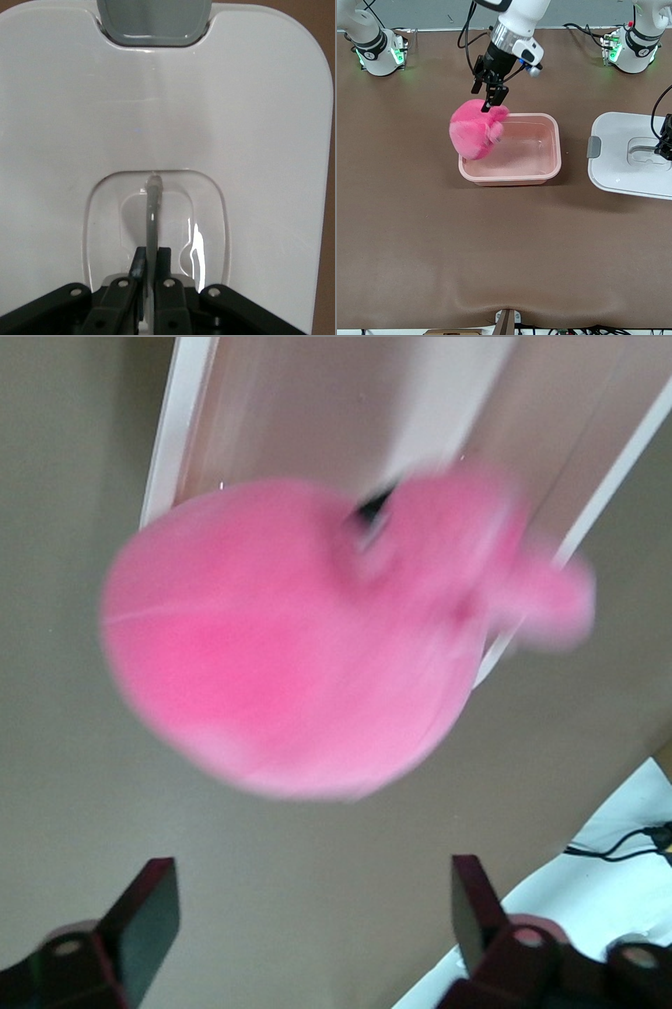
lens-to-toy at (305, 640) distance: 20.6 cm
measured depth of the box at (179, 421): 25.3 cm
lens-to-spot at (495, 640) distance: 33.5 cm
